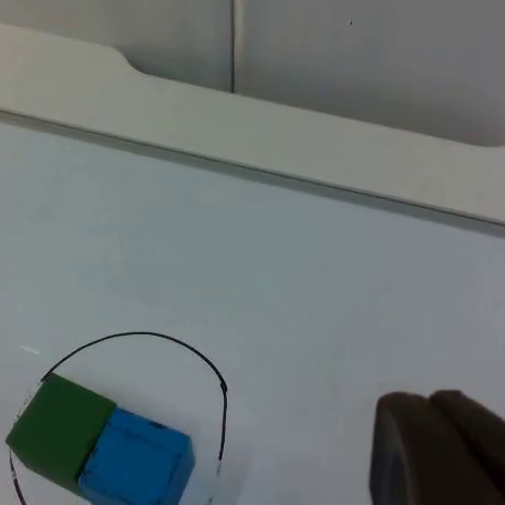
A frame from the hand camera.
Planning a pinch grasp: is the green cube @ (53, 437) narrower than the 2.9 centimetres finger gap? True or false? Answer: False.
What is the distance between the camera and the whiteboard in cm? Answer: 55.6 centimetres.
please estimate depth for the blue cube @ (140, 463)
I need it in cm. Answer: 38.5 centimetres.
